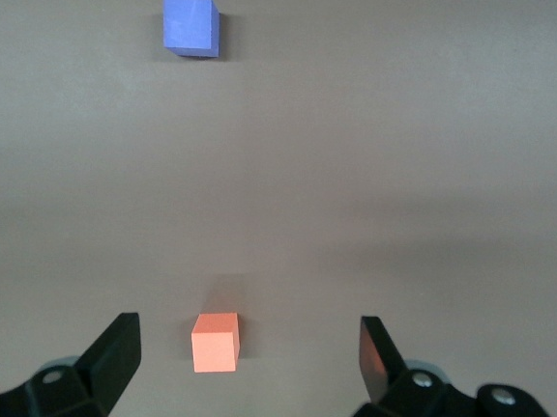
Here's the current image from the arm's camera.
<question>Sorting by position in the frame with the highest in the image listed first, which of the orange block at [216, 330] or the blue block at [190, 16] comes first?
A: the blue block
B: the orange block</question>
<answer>A: the blue block</answer>
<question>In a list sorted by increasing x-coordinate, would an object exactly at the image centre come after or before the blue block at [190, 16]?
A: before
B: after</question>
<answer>B: after</answer>
